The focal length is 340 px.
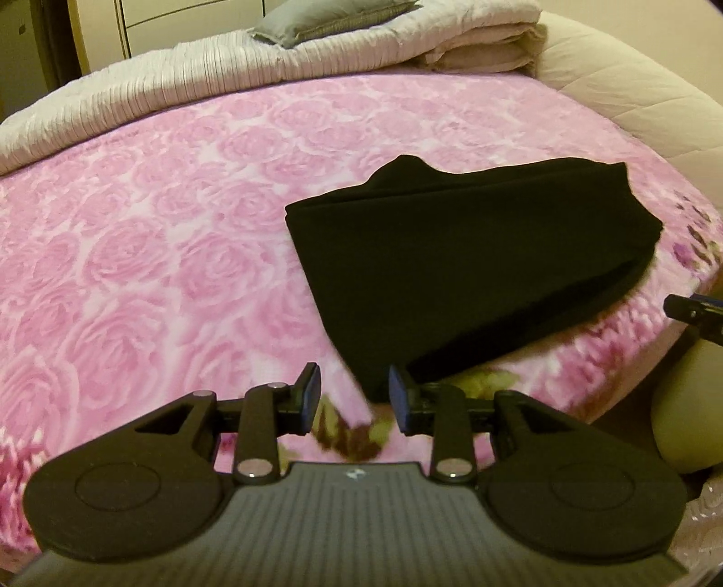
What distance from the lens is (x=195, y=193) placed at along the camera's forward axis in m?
0.409

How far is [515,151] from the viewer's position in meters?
0.499

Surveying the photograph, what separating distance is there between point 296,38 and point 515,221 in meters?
0.736

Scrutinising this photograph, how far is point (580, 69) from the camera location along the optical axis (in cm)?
70.1

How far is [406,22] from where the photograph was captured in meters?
0.668

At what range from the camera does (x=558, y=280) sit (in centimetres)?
25.5

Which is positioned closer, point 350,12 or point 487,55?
point 350,12

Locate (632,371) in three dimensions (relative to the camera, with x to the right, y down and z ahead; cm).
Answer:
(29.0, 8.4, 27.1)

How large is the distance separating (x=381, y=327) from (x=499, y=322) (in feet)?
0.289

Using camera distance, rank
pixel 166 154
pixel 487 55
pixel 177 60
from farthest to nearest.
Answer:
pixel 487 55 > pixel 177 60 > pixel 166 154

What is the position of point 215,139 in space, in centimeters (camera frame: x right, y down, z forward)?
(-25.5, -27.0, 51.4)

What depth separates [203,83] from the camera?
622mm

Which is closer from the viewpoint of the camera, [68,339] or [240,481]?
[240,481]

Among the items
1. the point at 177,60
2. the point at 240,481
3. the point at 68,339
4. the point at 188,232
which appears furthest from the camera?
the point at 177,60

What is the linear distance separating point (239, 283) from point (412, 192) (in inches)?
7.68

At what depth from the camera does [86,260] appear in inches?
12.86

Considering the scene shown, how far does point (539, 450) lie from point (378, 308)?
206mm

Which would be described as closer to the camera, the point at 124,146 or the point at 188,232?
the point at 188,232

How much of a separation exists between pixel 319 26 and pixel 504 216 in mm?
741

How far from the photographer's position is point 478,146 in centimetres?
50.3

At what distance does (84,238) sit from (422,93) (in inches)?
27.81

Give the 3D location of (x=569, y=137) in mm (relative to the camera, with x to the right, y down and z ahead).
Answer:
(436, -325, 558)

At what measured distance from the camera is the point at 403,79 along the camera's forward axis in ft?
2.334
